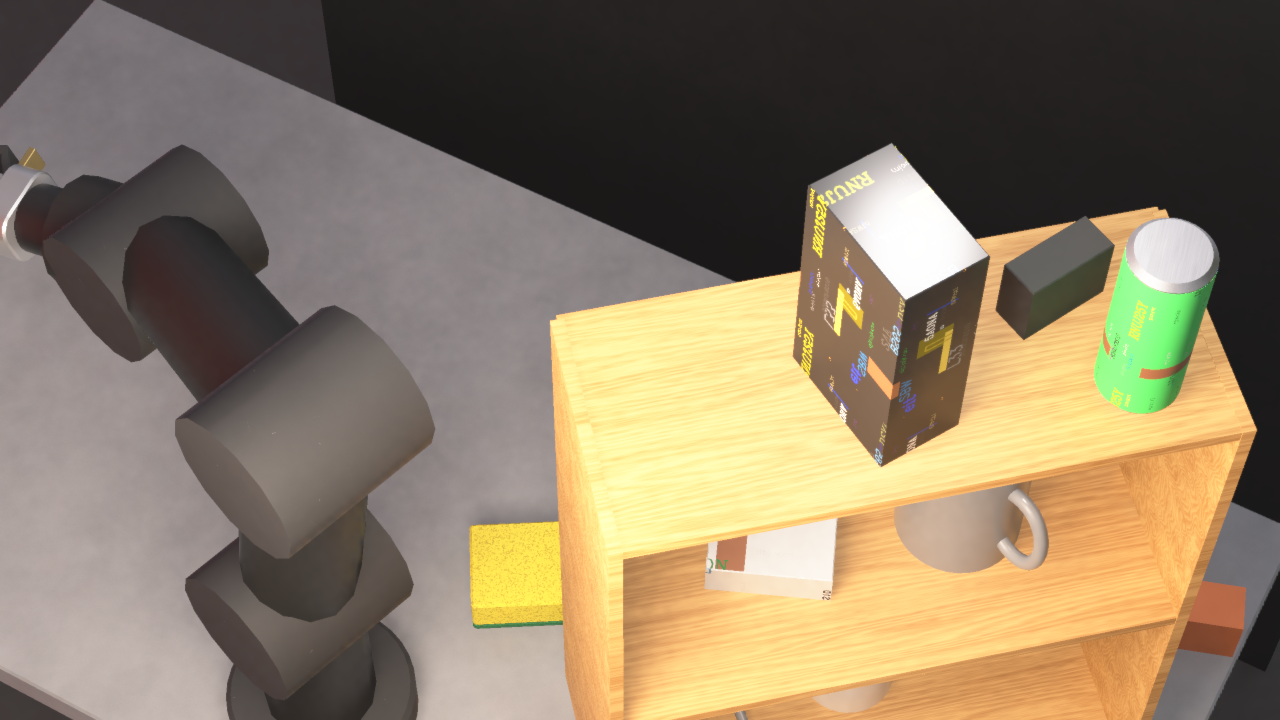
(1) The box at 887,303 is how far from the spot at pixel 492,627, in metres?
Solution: 0.7
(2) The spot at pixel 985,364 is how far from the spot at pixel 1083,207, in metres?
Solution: 0.9
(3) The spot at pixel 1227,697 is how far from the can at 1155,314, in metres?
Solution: 1.5
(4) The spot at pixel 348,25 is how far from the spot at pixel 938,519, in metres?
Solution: 1.3
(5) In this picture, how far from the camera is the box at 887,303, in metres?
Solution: 1.5
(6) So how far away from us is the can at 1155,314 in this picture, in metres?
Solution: 1.5
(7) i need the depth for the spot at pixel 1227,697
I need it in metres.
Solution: 2.9
